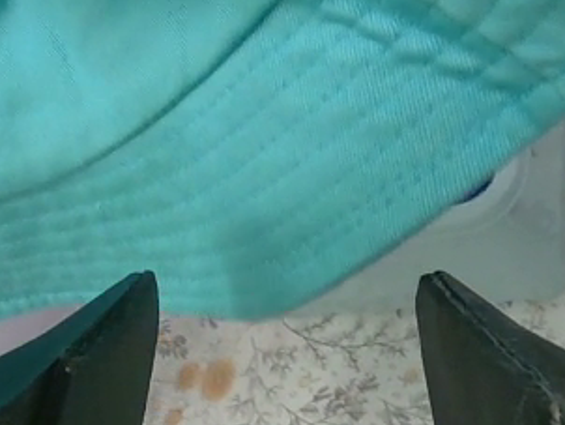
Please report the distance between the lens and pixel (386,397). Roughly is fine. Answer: 53 cm
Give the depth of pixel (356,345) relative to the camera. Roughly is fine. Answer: 57 cm
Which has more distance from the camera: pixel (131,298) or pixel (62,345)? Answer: pixel (131,298)
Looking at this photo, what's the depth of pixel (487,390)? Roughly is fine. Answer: 10 cm
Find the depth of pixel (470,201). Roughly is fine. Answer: 39 cm
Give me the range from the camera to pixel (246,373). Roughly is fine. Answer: 63 cm
